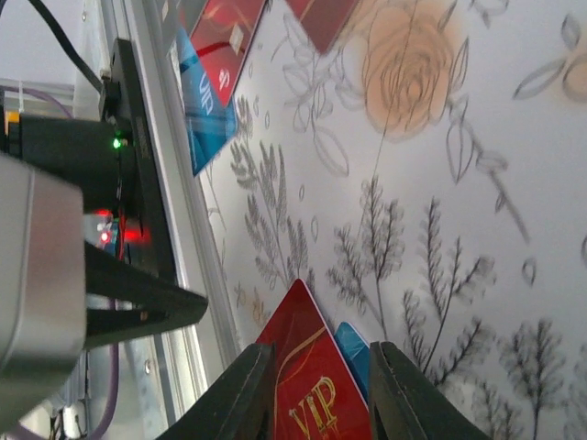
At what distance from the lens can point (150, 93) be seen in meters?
0.252

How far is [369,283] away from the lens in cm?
10.2

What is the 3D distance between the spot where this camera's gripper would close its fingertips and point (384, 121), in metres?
0.061

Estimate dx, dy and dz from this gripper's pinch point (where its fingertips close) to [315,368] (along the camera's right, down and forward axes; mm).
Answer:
(-2, 10, 24)

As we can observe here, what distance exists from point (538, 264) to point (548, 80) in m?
0.032

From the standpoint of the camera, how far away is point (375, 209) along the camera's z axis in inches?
3.90

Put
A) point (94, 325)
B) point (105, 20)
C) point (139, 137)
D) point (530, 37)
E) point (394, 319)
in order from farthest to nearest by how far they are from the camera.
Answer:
point (105, 20), point (139, 137), point (94, 325), point (394, 319), point (530, 37)

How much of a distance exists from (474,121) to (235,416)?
0.069 m

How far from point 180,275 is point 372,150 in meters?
0.146

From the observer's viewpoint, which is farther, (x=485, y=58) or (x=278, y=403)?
(x=278, y=403)

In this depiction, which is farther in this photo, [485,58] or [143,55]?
[143,55]

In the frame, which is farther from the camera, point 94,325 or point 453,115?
point 94,325

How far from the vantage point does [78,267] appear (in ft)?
0.223

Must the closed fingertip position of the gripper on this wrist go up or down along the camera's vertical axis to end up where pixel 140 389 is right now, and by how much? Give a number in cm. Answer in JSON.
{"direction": "down", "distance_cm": 8.5}

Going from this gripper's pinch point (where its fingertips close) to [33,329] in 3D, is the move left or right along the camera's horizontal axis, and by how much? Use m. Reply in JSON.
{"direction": "left", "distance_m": 0.045}

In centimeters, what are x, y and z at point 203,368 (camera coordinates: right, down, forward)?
(-4.4, 7.3, 19.5)

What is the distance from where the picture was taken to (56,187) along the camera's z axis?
0.075 metres

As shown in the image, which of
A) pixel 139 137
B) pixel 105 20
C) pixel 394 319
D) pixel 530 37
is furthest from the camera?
pixel 105 20

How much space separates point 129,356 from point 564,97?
12.81 inches

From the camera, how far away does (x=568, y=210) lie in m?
0.062

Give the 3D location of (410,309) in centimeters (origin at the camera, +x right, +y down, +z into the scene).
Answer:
(2.8, 2.1, 9.0)

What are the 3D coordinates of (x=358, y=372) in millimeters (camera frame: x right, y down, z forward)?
(18, 41, 105)

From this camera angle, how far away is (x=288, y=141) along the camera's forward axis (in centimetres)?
13.2

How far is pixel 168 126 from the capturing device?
238 mm

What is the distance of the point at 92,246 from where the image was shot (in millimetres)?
149

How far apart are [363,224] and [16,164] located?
0.245 feet
